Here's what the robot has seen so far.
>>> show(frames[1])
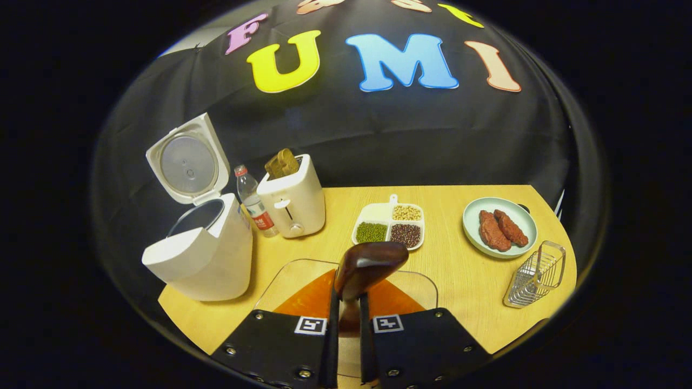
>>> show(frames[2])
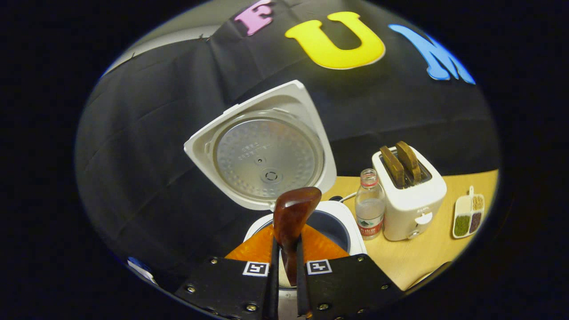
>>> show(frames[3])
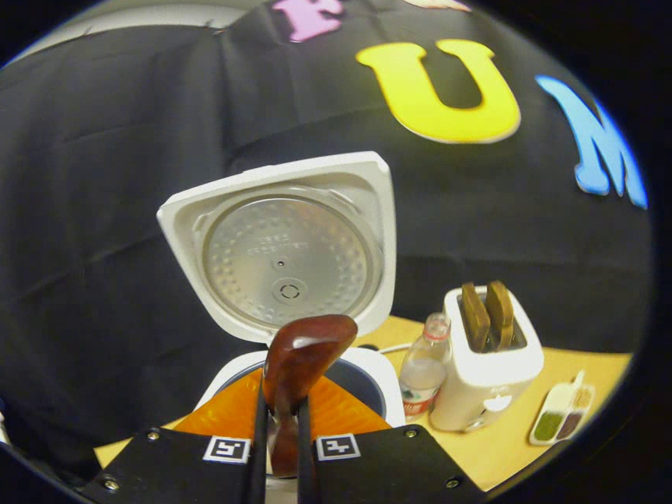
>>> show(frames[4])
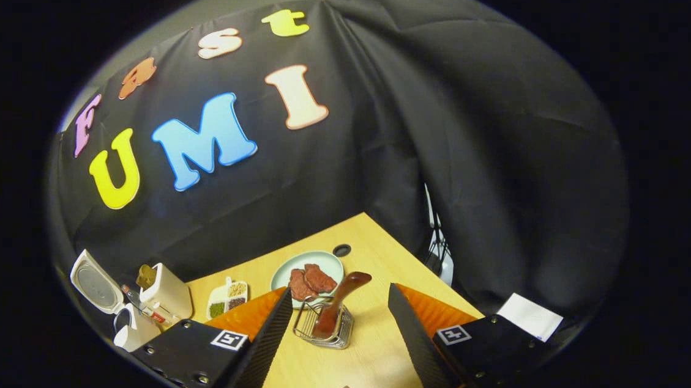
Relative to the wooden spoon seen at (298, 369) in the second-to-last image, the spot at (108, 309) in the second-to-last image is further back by 51.8 centimeters.
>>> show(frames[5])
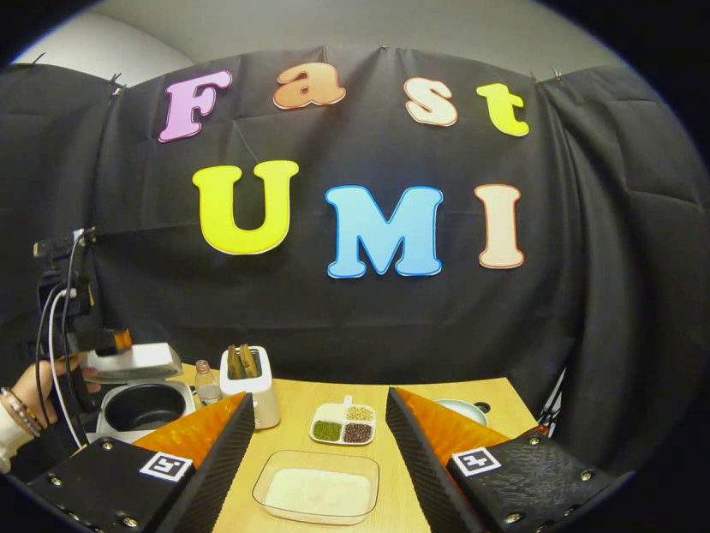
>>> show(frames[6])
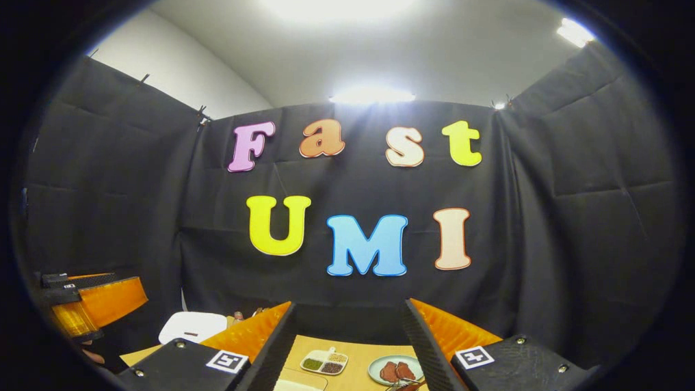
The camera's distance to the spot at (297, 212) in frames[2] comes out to 8.2 centimeters.
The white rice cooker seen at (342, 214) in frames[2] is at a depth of 21.1 centimeters.
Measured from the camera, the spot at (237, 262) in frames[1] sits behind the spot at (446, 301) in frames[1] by 5.4 centimeters.
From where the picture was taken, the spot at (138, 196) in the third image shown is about 61.0 centimeters away.
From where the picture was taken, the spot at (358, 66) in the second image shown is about 29.0 centimeters away.
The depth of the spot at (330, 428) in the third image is 7.8 centimeters.
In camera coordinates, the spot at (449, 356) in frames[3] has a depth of 24.7 centimeters.
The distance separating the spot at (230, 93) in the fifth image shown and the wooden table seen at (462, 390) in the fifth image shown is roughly 130.7 centimeters.
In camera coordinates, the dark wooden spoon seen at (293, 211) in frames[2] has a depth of 8.1 centimeters.
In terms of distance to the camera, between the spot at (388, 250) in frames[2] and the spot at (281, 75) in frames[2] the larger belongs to the spot at (281, 75) in frames[2].
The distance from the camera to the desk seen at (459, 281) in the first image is 23.6 centimeters.
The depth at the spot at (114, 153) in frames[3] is 50.0 centimeters.
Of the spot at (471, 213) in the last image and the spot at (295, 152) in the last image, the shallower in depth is the spot at (471, 213) in the last image.
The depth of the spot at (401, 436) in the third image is 6.5 centimeters.
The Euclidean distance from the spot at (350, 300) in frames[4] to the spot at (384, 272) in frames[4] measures 11.2 centimeters.
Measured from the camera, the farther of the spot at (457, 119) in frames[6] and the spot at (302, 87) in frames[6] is the spot at (302, 87) in frames[6].
